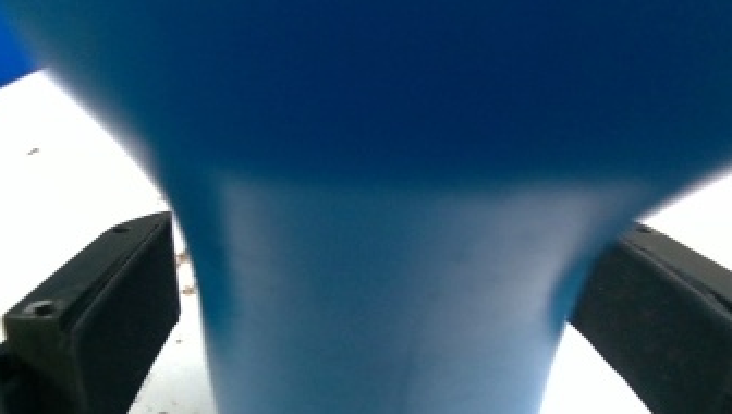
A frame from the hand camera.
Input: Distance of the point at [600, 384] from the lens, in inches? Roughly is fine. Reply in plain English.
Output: Close to 6 inches.
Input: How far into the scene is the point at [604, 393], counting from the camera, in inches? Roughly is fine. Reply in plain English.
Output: That's 6 inches.
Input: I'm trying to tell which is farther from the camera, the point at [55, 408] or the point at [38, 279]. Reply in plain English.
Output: The more distant is the point at [38, 279].
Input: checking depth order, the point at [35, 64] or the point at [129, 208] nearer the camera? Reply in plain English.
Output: It's the point at [129, 208].
